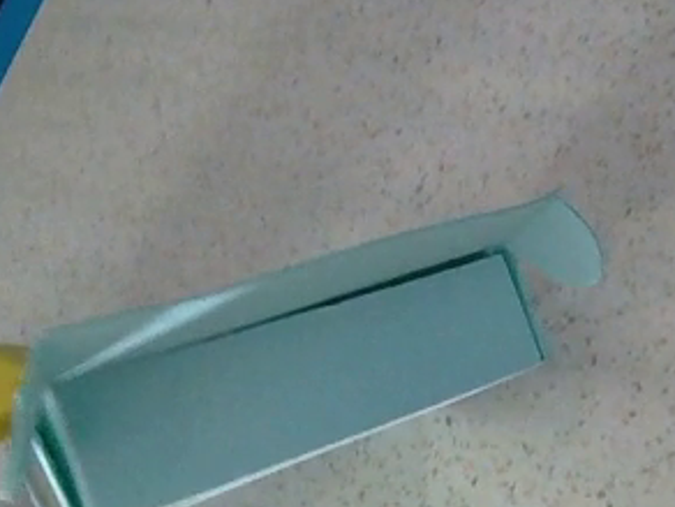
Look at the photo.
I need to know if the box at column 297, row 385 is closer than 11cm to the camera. no
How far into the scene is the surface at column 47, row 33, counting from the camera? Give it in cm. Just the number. 75.2
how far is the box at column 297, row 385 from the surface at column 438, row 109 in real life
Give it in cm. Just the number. 22.2
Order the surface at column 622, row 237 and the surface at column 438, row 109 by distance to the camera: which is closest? surface at column 622, row 237
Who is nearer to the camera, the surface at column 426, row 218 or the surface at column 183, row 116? surface at column 426, row 218
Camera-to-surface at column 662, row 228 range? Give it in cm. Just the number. 34.6
